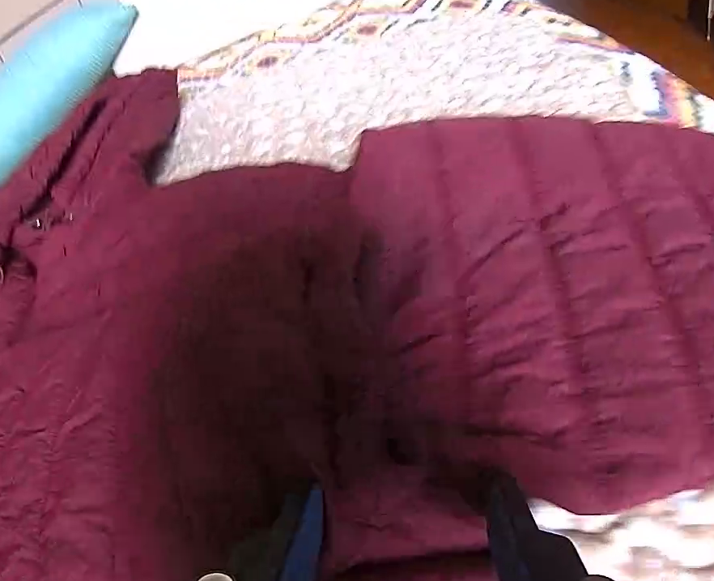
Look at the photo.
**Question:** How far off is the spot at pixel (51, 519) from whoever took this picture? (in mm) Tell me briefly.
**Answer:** The distance between the lens and the spot at pixel (51, 519) is 161 mm.

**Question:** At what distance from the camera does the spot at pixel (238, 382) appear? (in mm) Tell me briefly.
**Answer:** In camera coordinates, the spot at pixel (238, 382) has a depth of 169 mm.

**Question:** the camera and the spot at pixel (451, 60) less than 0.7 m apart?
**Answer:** Yes

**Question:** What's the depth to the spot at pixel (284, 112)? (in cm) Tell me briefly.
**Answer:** The camera is separated from the spot at pixel (284, 112) by 41.0 cm.

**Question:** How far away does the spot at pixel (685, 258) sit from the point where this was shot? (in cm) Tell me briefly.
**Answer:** The distance between the lens and the spot at pixel (685, 258) is 16.7 cm.

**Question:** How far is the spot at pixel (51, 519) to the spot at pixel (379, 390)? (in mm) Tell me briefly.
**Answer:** distance from the spot at pixel (51, 519) to the spot at pixel (379, 390) is roughly 147 mm

